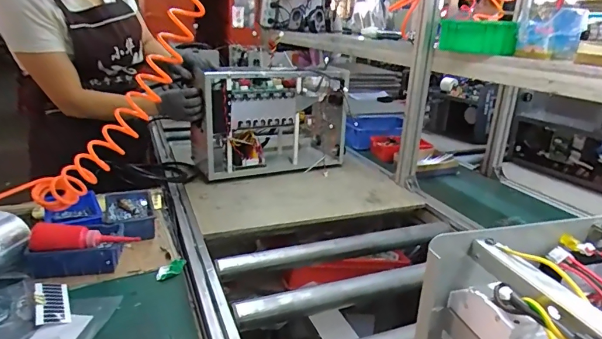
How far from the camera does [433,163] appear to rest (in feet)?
4.623

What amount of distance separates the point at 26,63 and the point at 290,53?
1390mm

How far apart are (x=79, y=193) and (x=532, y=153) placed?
4.929 feet

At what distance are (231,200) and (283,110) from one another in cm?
35.4

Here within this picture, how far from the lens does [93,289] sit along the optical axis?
0.700 meters

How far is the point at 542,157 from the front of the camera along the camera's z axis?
1568 mm

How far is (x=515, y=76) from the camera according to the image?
89.5cm

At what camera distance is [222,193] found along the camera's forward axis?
44.95 inches

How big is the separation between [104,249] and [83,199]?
0.196 metres

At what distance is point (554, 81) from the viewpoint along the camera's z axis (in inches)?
33.01

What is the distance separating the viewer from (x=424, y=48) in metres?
1.167

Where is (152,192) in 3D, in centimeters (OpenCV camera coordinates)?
(-37.9, 5.9, 106.2)

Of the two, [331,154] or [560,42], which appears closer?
[560,42]

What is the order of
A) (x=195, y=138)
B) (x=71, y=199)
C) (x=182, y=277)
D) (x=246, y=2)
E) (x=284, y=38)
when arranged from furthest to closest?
(x=246, y=2) > (x=284, y=38) > (x=195, y=138) > (x=71, y=199) > (x=182, y=277)

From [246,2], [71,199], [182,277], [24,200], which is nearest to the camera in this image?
[182,277]

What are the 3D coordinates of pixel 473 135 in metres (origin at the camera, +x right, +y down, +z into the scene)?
(0.755, -0.147, 1.828)

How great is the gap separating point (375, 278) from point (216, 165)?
26.38 inches

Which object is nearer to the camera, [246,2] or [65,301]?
[65,301]

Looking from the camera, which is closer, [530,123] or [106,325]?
[106,325]

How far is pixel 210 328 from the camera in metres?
0.634

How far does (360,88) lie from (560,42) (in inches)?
73.33

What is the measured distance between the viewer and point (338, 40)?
7.002 ft

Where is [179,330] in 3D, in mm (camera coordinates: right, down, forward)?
(-177, 235, 607)
